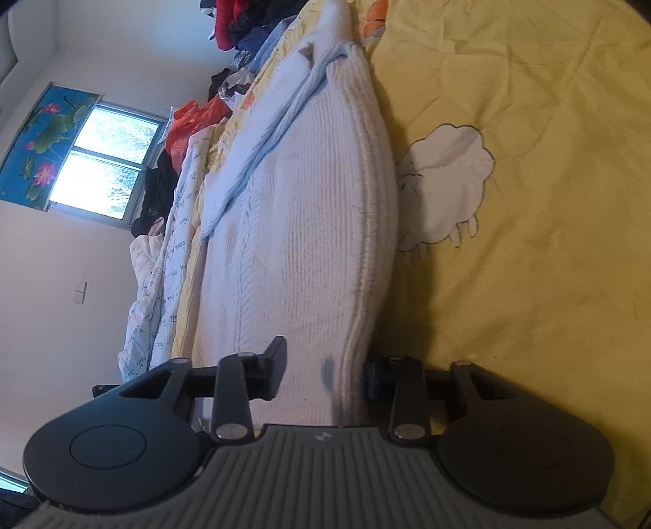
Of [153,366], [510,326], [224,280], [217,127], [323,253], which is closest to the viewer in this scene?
[510,326]

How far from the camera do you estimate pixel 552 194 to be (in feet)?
0.286

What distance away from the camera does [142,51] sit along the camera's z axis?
1.912m

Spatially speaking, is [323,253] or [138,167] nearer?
[323,253]

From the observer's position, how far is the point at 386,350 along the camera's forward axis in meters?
0.144

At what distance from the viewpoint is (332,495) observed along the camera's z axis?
4.1cm

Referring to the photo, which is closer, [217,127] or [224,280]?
[224,280]

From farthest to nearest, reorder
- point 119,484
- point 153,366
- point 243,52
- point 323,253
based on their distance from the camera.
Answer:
point 243,52
point 153,366
point 323,253
point 119,484

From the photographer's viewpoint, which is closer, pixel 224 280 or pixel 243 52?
pixel 224 280

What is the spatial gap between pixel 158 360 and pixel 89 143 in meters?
2.388

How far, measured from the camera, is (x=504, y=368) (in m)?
0.092

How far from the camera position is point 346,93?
0.196 m

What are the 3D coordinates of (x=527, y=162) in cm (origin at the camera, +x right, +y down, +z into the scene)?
(8.4, -4.5, 9.8)

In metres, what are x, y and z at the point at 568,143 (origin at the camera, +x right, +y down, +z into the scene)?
(0.096, -0.050, 0.081)

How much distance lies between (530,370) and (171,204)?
1.381m

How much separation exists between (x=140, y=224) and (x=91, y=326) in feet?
4.011

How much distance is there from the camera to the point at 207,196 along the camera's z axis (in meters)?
0.590

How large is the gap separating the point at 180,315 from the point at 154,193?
31.88 inches

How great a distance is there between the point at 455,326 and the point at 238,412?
0.091 meters

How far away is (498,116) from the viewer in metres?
0.111

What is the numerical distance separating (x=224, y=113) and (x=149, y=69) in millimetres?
2329

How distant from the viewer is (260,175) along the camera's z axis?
0.361 meters

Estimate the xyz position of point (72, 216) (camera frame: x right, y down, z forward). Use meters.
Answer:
(-1.998, -0.445, 1.776)
